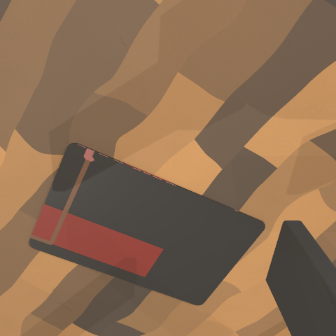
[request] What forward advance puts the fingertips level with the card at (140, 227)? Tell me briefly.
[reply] Along the tool axis, the card at (140, 227) sits beyond the tool tip by 1.3 in.
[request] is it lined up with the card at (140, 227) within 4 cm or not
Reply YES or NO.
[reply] YES
